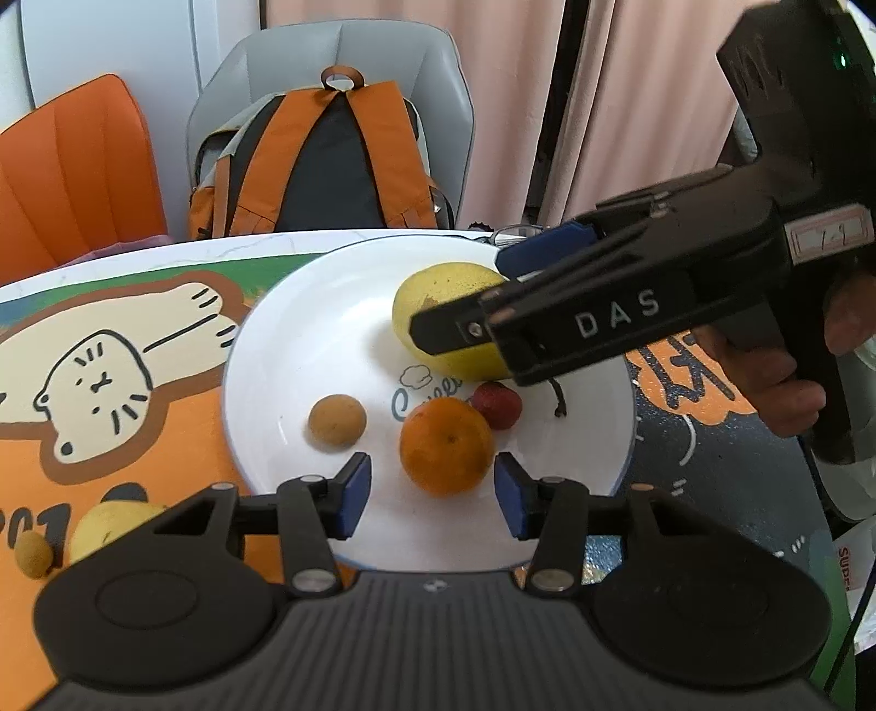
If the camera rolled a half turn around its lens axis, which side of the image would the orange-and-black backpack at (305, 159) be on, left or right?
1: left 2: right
2
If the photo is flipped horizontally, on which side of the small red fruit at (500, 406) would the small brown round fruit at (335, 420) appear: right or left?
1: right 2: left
1
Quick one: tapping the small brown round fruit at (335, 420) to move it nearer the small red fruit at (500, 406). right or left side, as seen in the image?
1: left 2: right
1
